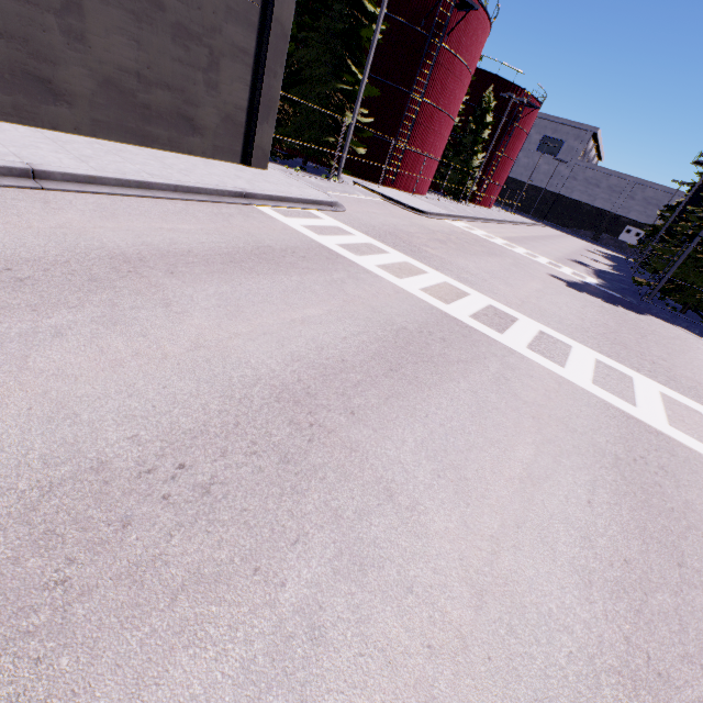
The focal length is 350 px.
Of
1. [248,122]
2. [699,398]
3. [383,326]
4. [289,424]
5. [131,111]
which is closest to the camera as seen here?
[289,424]

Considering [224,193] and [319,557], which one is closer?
[319,557]

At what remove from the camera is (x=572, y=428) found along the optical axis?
535 cm

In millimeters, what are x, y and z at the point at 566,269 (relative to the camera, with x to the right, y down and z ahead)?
(12496, -4762, 20453)

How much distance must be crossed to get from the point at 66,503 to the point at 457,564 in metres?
2.96

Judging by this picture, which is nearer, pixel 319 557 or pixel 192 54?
pixel 319 557

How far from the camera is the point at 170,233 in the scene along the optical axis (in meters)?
6.88

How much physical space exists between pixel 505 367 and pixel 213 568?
224 inches

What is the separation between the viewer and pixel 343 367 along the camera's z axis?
4.82 m

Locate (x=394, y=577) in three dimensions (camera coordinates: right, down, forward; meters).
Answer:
(0.33, 1.71, 2.66)

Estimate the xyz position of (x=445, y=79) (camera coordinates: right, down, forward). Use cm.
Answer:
(669, -1936, 2503)

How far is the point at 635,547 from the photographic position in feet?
12.1

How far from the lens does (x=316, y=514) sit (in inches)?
114

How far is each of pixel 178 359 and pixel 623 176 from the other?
256 feet

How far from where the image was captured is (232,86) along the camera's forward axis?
493 inches

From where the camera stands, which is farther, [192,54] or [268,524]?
[192,54]

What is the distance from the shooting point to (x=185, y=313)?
15.5 feet

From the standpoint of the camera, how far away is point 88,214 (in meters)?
6.42

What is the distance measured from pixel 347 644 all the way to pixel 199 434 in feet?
6.55

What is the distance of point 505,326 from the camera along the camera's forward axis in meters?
8.41

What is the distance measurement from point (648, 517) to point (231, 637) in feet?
15.5

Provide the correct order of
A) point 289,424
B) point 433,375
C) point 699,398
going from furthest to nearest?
point 699,398
point 433,375
point 289,424

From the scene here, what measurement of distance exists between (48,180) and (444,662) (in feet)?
32.1
